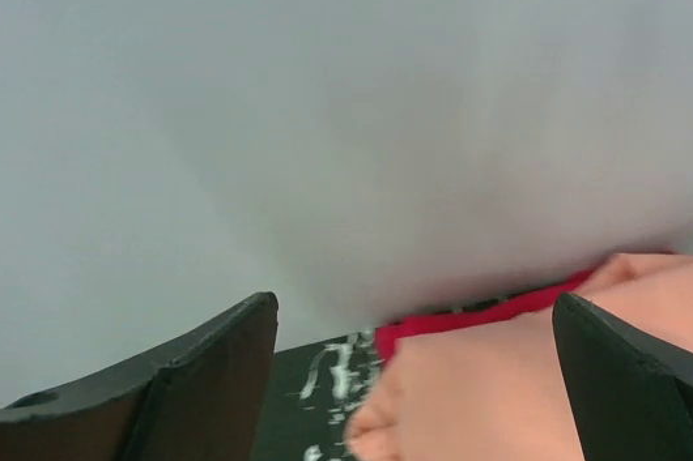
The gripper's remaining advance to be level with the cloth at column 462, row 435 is 0.7in.
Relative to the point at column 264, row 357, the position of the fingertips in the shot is higher.
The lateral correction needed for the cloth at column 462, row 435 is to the right.
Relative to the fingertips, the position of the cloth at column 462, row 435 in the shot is lower.
